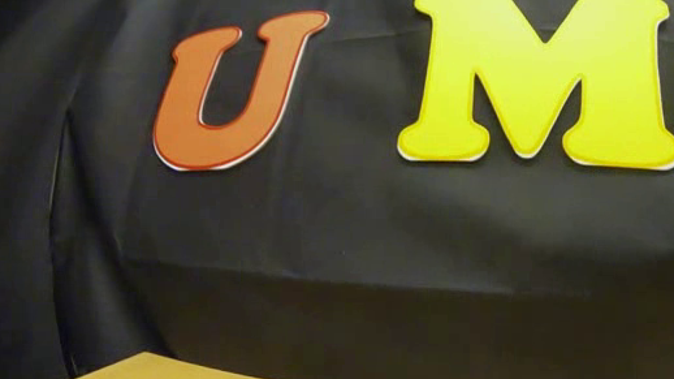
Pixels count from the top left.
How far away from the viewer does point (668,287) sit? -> Roughly 34.9 centimetres.
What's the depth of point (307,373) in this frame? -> Roughly 50.1 centimetres.
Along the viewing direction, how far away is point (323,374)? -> Roughly 49.3 centimetres.
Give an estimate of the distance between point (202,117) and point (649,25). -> Roughly 65.0 centimetres.
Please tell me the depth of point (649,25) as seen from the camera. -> Roughly 40.4 centimetres.
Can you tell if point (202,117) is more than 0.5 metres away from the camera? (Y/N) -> Y.
